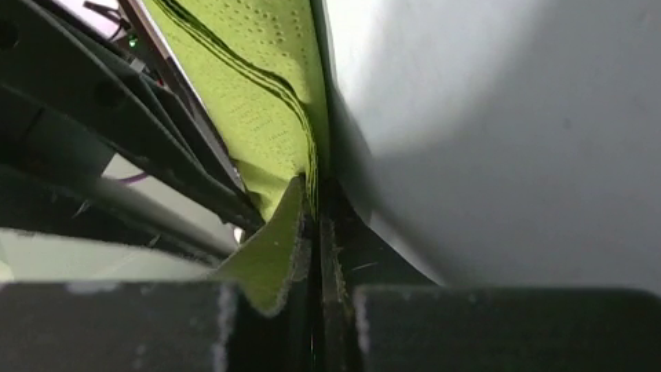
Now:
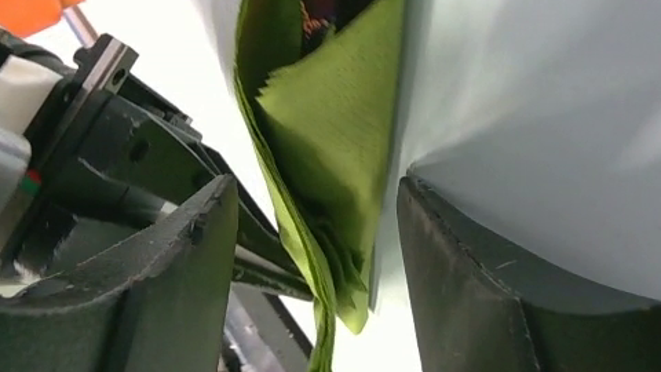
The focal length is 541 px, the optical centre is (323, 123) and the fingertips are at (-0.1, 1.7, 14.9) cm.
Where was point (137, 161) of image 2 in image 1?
[1, 49]
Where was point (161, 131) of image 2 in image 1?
[38, 18]
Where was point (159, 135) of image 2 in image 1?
[33, 21]
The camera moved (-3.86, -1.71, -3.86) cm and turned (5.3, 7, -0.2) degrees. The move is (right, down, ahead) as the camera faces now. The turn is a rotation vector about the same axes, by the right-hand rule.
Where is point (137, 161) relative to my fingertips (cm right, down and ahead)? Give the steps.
In image 1: (1, 49)
Lens distortion: small
Without the rotation = (1, 49) rotated by (-5.3, -7, 0.2) degrees = (-92, 94)
Shift in x = -92 − 137 = -229 px
Pixels from centre = -92 − 323 = -415 px
Depth = (focal length × move right − pixels from centre × move ahead) ÷ shift = (541 × (-3.86) − (-415) × (-3.86)) ÷ (-229) = (-2088.26 − 1601.9) ÷ (-229) = -3690.16 ÷ (-229) = 16.1 cm
Right of the camera = (x − centre x) × depth ÷ focal length = (137 − 323) × 16.1 ÷ 541 = -5.5 cm
Down from the camera = (y − centre y) × depth ÷ focal length = (161 − 123) × 16.1 ÷ 541 = 1.1 cm
From the fingertips = (right, down, depth) − fingertips = (-5.5, 1.1, 16.1) − (-0.1, 1.7, 14.9) = (-5.4, -0.6, 1.2) cm
Is that point where the fingertips would close? no
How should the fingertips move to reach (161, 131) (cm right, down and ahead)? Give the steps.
In image 1: (38, 18)
Lens distortion: small
Without the rotation = (38, 18) rotated by (-5.3, -7, 0.2) degrees = (-47, 62)
Shift in x = -47 − 161 = -208 px
Pixels from centre = -47 − 323 = -370 px
Depth = (focal length × move right − pixels from centre × move ahead) ÷ shift = (541 × (-3.86) − (-370) × (-3.86)) ÷ (-208) = (-2088.26 − 1428.2) ÷ (-208) = -3516.46 ÷ (-208) = 16.9 cm
Right of the camera = (x − centre x) × depth ÷ focal length = (161 − 323) × 16.9 ÷ 541 = -5.1 cm
Down from the camera = (y − centre y) × depth ÷ focal length = (131 − 123) × 16.9 ÷ 541 = 0.2 cm
From the fingertips = (right, down, depth) − fingertips = (-5.1, 0.2, 16.9) − (-0.1, 1.7, 14.9) = (-5.0, -1.5, 2.0) cm
Is that point where the fingertips would close? no
